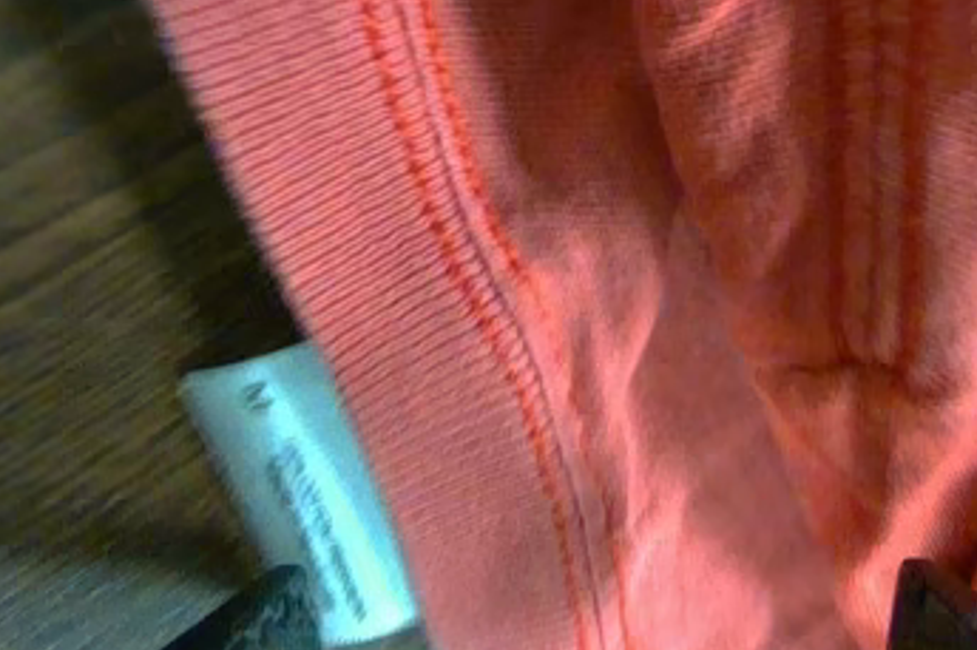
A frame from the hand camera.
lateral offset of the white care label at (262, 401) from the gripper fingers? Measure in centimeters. 3.4 cm left
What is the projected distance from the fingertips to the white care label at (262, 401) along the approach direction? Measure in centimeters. 0.8 cm
